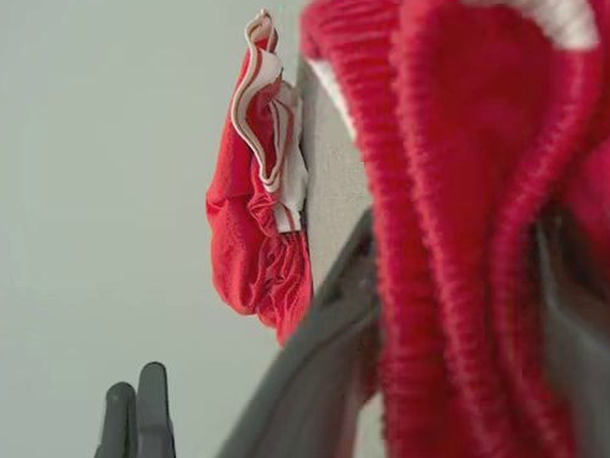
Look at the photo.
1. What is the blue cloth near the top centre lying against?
The cloth near the top centre is red, not blue, and it is against a plain grey surface.
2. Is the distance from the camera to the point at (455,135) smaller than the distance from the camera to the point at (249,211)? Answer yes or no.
Yes
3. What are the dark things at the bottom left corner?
They look like the dark grey fingertips of a gripper.
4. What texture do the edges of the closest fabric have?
Ribbed, stitched ridges
